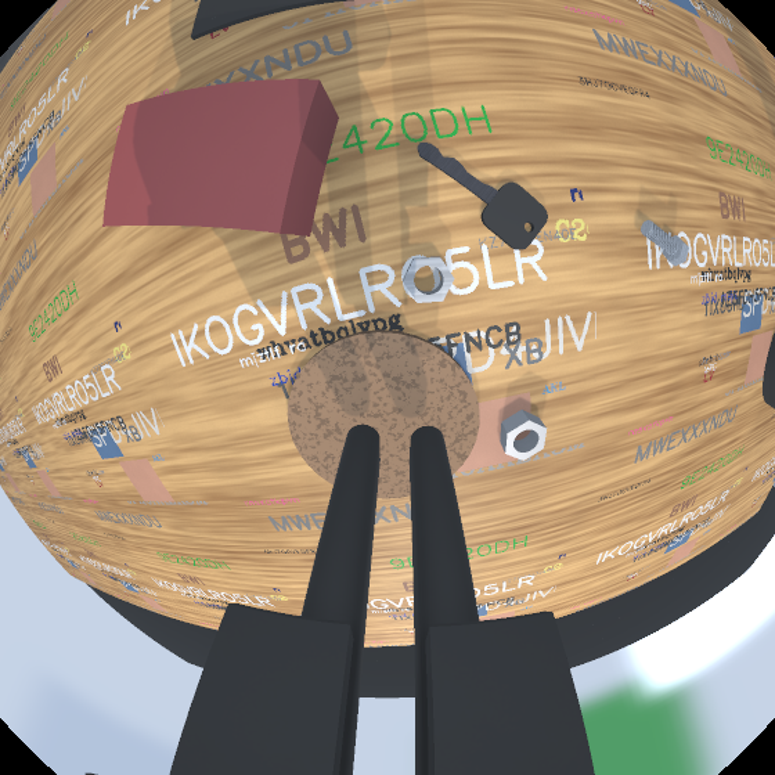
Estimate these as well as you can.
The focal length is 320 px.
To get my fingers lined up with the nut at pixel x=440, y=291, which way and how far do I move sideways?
right 1.6 cm

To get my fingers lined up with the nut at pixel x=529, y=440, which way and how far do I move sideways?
right 6.4 cm

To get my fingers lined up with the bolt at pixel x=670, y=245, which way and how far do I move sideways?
right 12.1 cm

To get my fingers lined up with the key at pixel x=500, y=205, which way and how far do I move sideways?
right 3.8 cm

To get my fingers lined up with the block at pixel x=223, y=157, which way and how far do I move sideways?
left 5.2 cm

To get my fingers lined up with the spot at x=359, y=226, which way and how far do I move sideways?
left 1.4 cm

